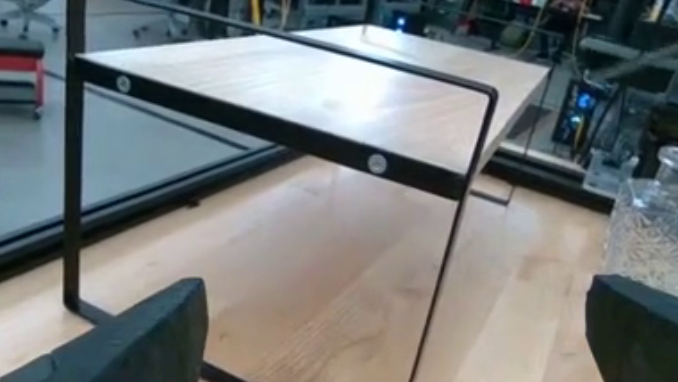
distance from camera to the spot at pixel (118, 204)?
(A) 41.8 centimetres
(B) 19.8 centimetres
A

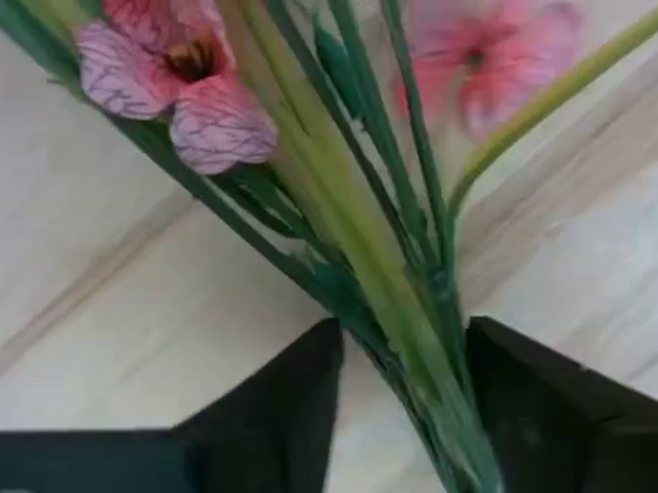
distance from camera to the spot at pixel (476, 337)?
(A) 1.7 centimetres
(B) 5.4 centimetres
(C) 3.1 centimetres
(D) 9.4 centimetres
D

